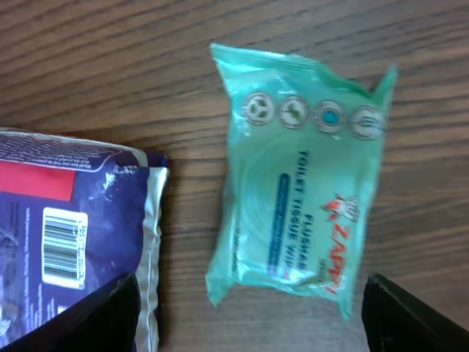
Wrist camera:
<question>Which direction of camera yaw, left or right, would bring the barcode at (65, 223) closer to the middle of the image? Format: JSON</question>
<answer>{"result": "left"}</answer>
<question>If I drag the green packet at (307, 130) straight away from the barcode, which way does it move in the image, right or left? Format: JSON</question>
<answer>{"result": "right"}</answer>
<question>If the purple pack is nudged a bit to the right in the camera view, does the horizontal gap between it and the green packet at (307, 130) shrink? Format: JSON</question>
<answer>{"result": "yes"}</answer>
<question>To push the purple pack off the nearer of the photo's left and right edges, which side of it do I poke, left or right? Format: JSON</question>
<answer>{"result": "right"}</answer>
